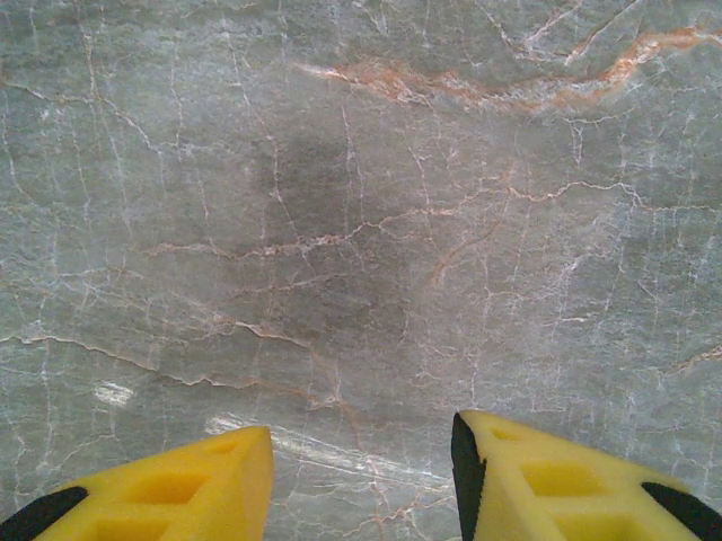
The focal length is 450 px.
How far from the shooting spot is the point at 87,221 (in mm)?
128

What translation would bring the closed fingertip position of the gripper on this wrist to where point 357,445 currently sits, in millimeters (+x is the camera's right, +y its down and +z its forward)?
(-1, 25, 58)

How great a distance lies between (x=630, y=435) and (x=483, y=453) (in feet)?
0.406

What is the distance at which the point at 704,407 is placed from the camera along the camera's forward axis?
163mm

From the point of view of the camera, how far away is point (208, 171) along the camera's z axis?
0.421ft

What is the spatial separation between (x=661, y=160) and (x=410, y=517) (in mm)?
149

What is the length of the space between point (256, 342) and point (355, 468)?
0.187 feet

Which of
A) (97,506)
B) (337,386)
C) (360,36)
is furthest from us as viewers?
(337,386)

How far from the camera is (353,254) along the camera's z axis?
13.8cm

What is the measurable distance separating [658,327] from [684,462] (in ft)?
0.190

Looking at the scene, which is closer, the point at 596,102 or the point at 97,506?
the point at 97,506

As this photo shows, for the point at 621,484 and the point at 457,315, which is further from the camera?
the point at 457,315

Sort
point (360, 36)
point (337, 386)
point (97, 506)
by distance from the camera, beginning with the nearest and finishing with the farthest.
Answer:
point (97, 506) < point (360, 36) < point (337, 386)

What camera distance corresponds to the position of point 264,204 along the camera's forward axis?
0.432 feet

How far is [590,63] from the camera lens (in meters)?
0.133

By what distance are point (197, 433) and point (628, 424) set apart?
0.500ft

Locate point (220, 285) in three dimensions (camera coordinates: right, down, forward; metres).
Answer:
(-0.041, 0.004, 0.135)

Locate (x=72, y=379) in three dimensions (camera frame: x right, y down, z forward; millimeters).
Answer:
(-88, 33, 136)

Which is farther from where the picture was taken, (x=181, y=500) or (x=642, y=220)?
(x=642, y=220)

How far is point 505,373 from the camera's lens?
0.151m

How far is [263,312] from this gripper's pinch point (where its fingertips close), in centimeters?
5.8

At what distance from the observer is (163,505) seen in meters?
0.060

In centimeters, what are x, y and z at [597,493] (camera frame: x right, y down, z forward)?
(3.5, 3.2, 6.4)

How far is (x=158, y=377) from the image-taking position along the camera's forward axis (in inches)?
5.48

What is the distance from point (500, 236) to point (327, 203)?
5.6cm

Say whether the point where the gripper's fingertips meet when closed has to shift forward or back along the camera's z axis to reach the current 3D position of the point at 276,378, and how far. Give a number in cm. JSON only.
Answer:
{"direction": "forward", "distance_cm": 5.0}

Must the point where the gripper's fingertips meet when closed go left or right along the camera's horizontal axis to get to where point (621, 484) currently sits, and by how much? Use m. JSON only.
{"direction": "right", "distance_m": 0.036}
